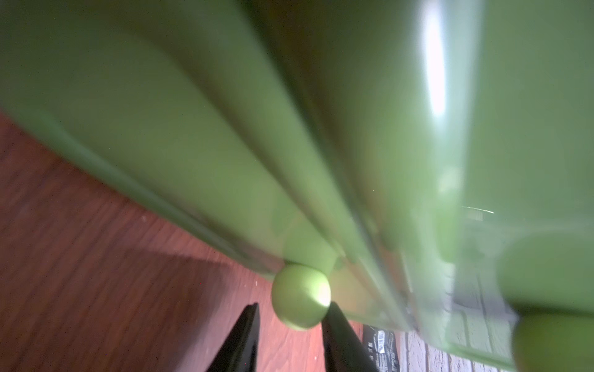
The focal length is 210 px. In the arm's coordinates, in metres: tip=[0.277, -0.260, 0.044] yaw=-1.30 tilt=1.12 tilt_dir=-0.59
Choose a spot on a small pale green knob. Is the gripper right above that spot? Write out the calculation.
Small pale green knob: pixel (300, 284)
Going straight down, the gripper lands at: (246, 294)
Error right in the picture ~ -0.015 m (measured in the arm's xy plane; from this camera angle, the point appears right of the landing spot)
Error up in the picture ~ 0.014 m
Picture right, in the arm's axes = (cos(yaw), sin(yaw)) = (cos(-1.30), sin(-1.30)) = (0.267, -0.964)
Picture up, in the arm's axes = (-sin(yaw), cos(yaw)) = (0.964, 0.267)
Move = error right * picture right + error up * picture up = -0.015 * (0.267, -0.964) + 0.014 * (0.964, 0.267) = (0.009, 0.018) m
Target = tip + move = (0.277, -0.260) + (0.009, 0.018) = (0.286, -0.242) m
Distance to move = sqrt(0.009**2 + 0.018**2) = 0.02012 m
Lined up (within 0.02 m)? 0.02012 >= 0.02, so no
